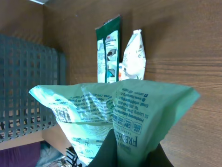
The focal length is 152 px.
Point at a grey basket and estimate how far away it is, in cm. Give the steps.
Pixel: (23, 87)
Opposite edges: (27, 41), (27, 134)
Size in the image = 134 − 41 = 93 px
Real size ≈ 35.5 cm
Distance = focal length × real size ÷ size in the image = 152 × 35.5 ÷ 93 = 58.0 cm
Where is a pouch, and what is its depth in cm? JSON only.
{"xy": [121, 108], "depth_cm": 7.8}
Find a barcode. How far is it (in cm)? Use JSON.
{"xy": [62, 114], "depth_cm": 11.6}
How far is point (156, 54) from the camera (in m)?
0.377
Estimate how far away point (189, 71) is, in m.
0.322
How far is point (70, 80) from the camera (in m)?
0.670
